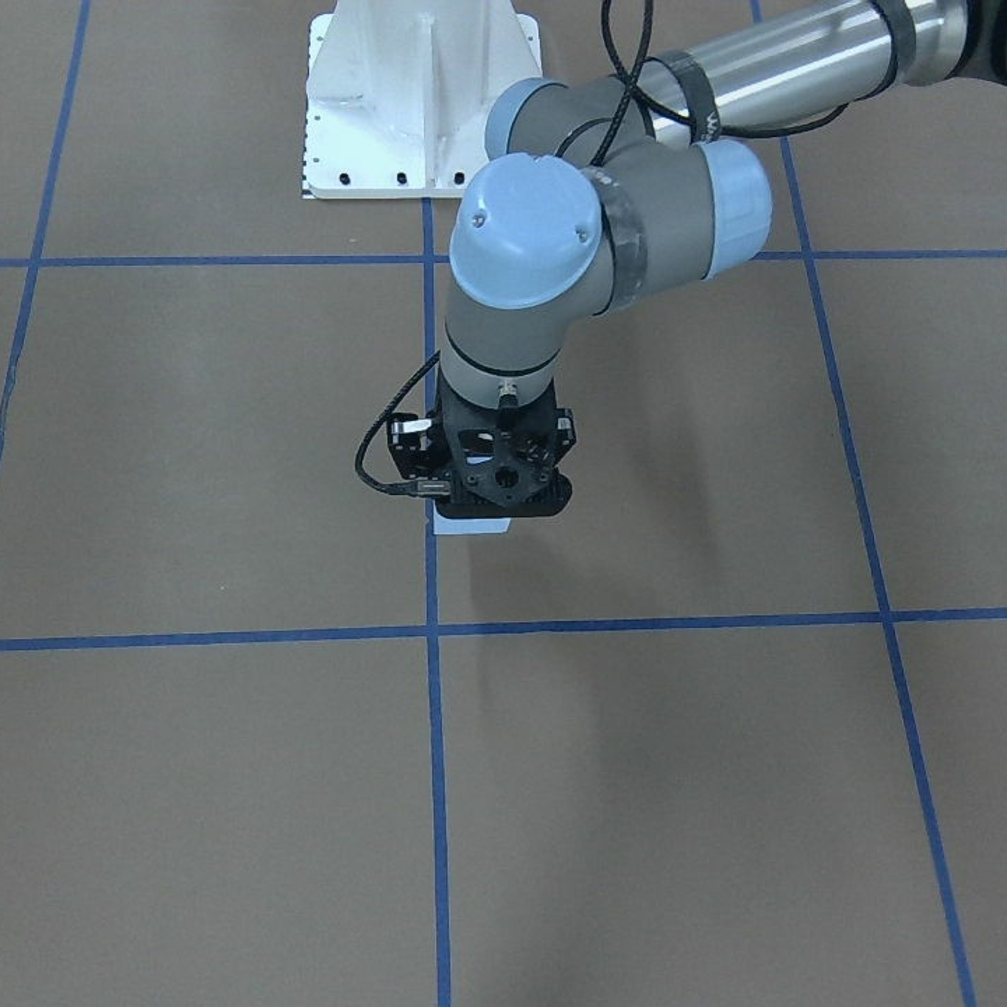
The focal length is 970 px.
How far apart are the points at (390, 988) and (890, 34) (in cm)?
78.6
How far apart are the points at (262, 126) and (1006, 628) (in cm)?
91.1
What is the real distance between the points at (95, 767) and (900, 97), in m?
1.106
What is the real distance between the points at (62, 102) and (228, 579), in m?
0.604
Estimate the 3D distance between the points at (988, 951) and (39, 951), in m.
0.723
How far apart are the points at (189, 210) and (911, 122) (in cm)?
81.5
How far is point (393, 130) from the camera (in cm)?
104.1
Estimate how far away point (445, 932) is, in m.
0.735
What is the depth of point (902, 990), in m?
0.726
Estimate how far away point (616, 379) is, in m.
0.947
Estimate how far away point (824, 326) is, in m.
0.986
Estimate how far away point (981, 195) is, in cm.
106.7
